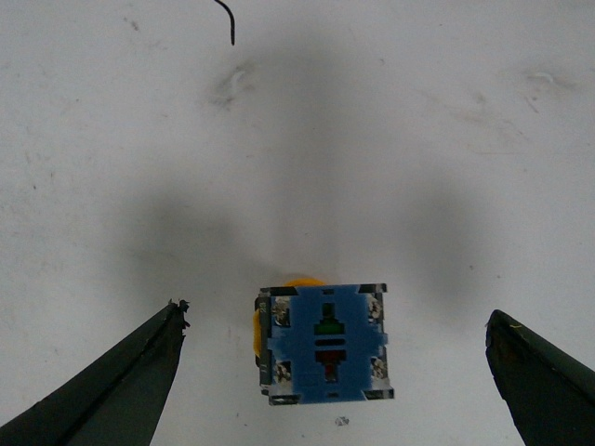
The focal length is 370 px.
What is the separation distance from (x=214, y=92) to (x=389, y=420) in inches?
6.96

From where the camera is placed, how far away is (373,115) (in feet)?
0.631

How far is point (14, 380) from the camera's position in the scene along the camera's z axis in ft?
0.506

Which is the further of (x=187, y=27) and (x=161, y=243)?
(x=187, y=27)

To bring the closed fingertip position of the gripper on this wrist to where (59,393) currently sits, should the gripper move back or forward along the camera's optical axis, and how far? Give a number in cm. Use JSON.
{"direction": "back", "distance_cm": 3.6}

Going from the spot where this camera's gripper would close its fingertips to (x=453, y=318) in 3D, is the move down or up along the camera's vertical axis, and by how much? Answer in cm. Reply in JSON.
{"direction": "down", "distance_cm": 2.1}

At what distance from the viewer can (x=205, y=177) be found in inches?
7.03

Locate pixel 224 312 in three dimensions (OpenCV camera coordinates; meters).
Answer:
(-0.033, 0.038, 0.166)

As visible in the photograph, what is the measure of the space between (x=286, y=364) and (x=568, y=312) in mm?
158

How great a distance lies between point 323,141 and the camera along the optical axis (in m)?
0.187

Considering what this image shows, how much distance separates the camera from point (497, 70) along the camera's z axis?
0.204 meters

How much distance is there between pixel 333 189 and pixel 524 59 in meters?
0.136

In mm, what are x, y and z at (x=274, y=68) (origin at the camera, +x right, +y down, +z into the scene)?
(-12, -84, 194)

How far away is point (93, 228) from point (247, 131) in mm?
86

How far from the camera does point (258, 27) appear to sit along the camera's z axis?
0.650 feet

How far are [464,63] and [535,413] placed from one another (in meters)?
0.184

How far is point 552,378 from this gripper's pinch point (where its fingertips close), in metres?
0.052

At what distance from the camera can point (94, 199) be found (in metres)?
0.172

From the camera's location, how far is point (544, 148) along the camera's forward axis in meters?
0.196

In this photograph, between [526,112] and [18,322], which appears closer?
[18,322]

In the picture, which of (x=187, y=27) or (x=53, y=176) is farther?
(x=187, y=27)

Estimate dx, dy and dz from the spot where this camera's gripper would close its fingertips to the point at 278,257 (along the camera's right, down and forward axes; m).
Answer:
(-0.018, -0.008, 0.071)

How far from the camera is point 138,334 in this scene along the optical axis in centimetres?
8.2

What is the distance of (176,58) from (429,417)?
212 mm

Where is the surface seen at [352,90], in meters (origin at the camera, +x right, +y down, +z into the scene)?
(0.029, -0.072, 0.194)
